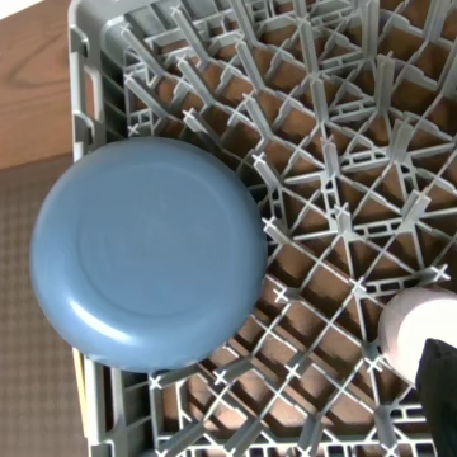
What is the Euclidean distance from the gripper fingertips to the blue plate near (149, 239)?
1) 0.220 metres
2) 0.124 metres
3) 0.070 metres
1)
